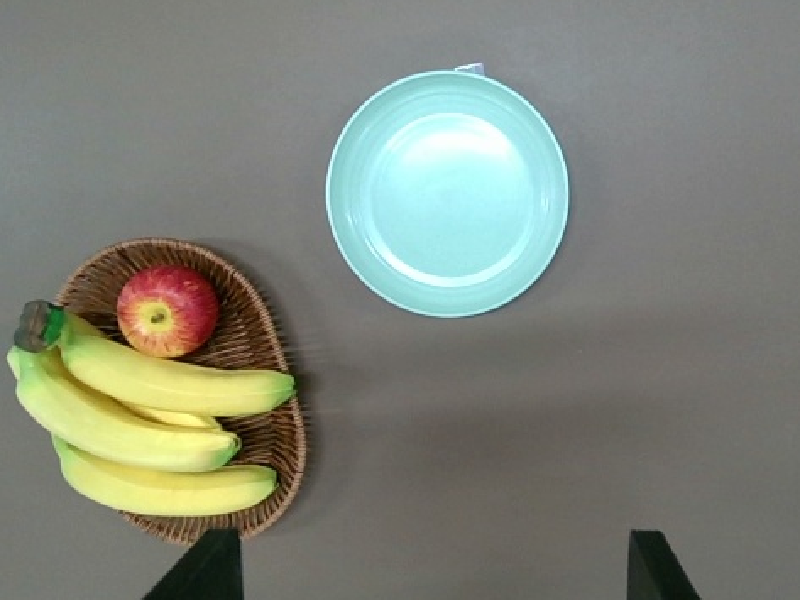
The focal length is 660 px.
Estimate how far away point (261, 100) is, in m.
0.55
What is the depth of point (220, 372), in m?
0.54
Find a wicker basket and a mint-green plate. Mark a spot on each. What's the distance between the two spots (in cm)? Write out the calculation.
Wicker basket: at (246, 340), depth ≈ 56.3 cm
Mint-green plate: at (445, 174), depth ≈ 54.5 cm
Difference across the image ≈ 22.2 cm
Depth difference = 56.3 - 54.5 = 1.8 cm
Distance = √(difference across the image² + depth difference²) = √(22.2² + 1.8²) = 22.3 cm
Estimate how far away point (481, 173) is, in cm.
54.3
